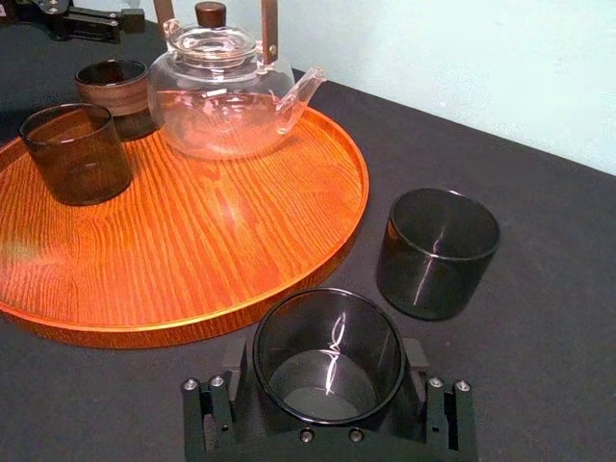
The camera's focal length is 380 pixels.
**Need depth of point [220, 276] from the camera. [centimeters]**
26.3 centimetres or so.

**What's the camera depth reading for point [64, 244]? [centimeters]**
27.8 centimetres or so.

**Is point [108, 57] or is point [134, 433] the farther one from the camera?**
Point [108, 57] is further.

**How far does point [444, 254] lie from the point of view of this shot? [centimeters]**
It's 27.8 centimetres away.

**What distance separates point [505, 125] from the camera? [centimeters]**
Roughly 43.6 centimetres from the viewpoint.

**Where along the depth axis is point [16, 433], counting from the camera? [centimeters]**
About 18.9 centimetres.

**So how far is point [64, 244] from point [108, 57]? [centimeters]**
Roughly 42.3 centimetres.

